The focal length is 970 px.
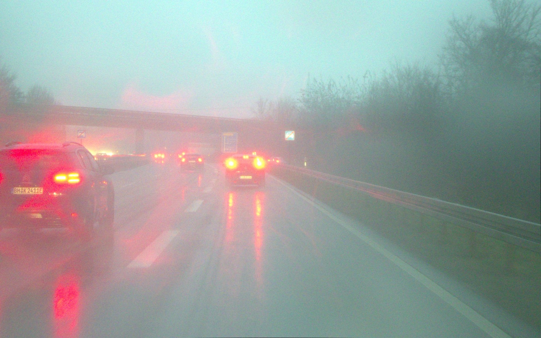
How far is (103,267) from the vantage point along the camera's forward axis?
14.7 m

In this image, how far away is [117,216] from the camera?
14.7 metres

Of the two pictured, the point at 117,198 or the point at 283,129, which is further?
the point at 283,129

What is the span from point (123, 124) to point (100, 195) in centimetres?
4999

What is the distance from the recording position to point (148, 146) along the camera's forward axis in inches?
2530

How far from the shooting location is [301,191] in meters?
63.8

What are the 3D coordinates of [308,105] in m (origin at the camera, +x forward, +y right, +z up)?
(63.68, 2.61, 3.95)

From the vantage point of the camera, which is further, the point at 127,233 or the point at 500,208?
the point at 500,208

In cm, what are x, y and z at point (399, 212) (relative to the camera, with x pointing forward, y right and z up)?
(2352, 318, -114)

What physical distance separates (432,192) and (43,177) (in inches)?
1464

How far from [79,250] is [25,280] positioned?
90cm

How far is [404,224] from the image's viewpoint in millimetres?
18948

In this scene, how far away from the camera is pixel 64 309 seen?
1448 centimetres

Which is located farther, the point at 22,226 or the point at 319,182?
the point at 319,182

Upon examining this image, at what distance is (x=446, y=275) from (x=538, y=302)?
2729mm

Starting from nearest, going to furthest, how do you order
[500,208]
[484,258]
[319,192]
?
[484,258] → [500,208] → [319,192]

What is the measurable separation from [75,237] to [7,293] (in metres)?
1.28

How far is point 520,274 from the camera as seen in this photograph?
11601mm

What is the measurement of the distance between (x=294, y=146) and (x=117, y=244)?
162 ft

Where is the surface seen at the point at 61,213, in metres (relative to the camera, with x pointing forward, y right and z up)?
(14.56, -3.13, -0.72)

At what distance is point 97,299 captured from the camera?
14551mm

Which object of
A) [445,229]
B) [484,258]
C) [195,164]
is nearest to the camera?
[484,258]

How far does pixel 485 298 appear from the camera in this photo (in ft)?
32.5
